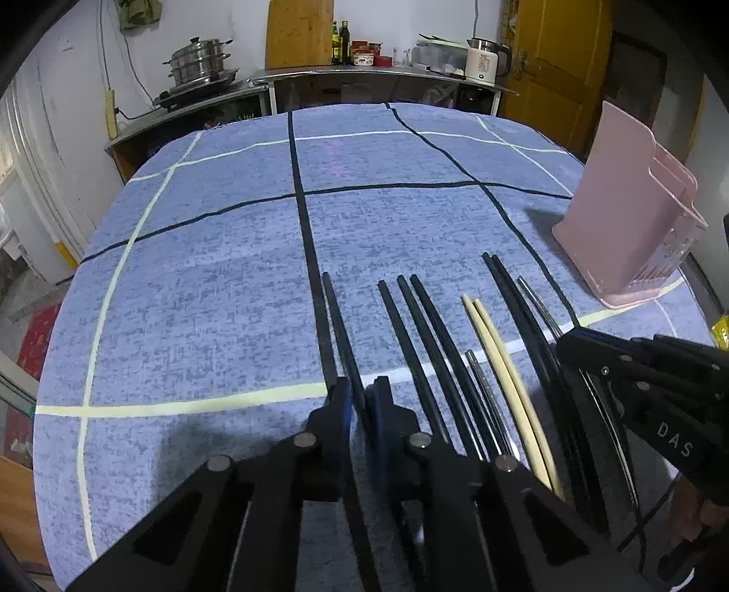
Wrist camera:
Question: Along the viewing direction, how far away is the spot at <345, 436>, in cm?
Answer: 8.4 centimetres

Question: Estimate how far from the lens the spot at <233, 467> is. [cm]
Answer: 6.3 centimetres

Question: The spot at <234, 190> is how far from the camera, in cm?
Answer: 22.3 centimetres

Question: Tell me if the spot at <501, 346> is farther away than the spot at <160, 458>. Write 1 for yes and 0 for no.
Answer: 1

